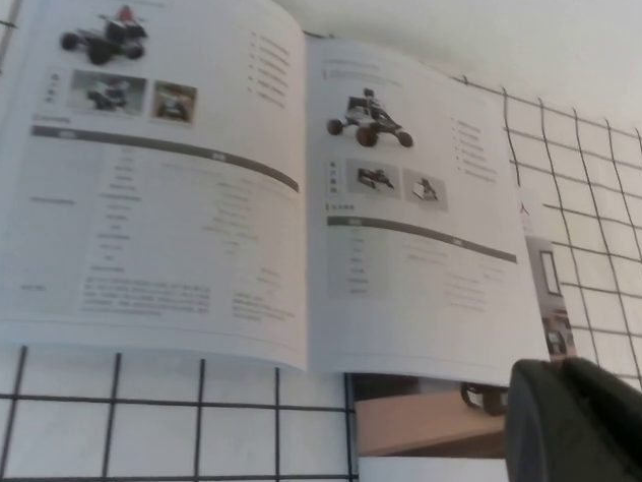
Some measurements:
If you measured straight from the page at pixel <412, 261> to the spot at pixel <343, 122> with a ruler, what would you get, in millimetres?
Best guess: 129 millimetres.
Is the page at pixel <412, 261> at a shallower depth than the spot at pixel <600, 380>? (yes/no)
No
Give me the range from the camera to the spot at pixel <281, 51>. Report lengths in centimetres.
The spot at pixel <281, 51> sits about 50.1 centimetres away.
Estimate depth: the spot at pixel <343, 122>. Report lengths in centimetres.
It's 49.6 centimetres away.
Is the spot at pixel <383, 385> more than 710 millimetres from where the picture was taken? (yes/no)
No
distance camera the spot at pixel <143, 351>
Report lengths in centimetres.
Roughly 36.3 centimetres from the viewpoint.
